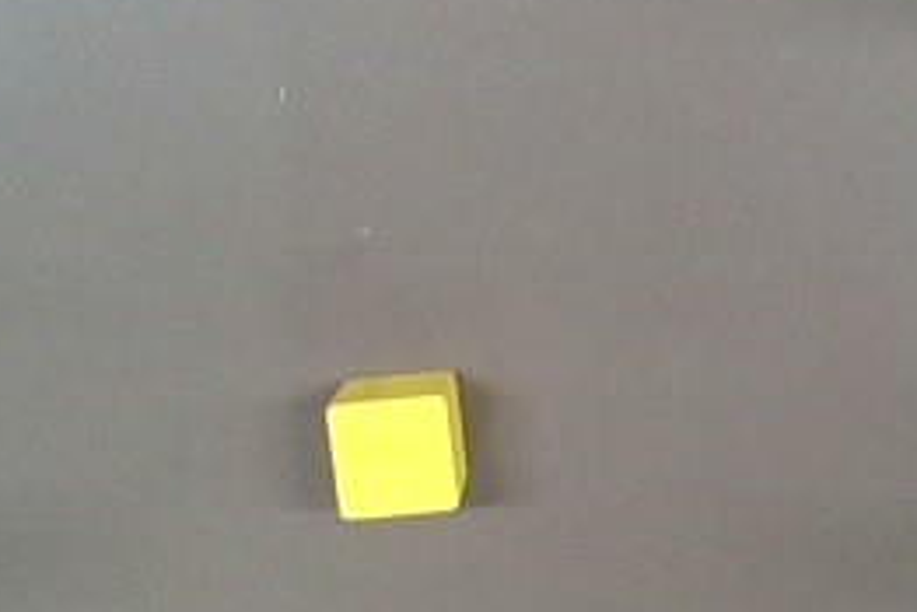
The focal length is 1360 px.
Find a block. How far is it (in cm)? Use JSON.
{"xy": [393, 449], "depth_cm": 54.5}
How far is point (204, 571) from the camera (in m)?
0.610
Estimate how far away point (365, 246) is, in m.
0.586
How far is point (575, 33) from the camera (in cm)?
57.1
